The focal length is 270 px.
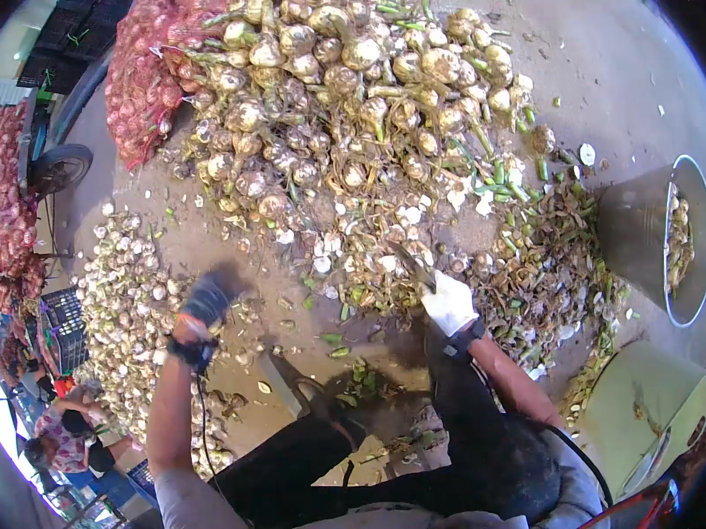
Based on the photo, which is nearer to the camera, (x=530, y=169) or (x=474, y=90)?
(x=474, y=90)

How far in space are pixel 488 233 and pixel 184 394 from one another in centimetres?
64.7

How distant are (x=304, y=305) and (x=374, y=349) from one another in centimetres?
19.8

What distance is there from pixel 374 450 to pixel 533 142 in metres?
0.916

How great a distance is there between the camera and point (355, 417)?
0.660 metres

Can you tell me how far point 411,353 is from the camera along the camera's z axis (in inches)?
24.15

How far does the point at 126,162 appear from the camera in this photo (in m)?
0.623

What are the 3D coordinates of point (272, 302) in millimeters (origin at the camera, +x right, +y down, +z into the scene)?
(-202, 97, 660)

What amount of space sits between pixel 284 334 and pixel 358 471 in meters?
0.542

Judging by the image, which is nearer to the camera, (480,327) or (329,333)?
(480,327)

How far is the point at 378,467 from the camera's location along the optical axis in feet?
2.223

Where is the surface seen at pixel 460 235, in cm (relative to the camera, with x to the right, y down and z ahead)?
(23.2, -6.3, 55.0)

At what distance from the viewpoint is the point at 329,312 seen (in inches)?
24.81

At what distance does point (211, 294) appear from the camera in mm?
383

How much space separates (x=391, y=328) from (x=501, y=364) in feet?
0.921

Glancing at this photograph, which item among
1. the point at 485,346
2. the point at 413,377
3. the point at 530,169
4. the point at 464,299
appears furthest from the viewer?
the point at 413,377

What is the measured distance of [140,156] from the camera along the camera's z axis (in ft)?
2.017

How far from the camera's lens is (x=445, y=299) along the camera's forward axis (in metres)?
0.434

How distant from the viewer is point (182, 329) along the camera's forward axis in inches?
13.21

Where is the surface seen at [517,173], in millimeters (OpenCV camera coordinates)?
(362, -199, 492)

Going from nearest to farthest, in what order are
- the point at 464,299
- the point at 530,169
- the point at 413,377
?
the point at 464,299
the point at 530,169
the point at 413,377

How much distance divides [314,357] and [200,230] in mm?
478
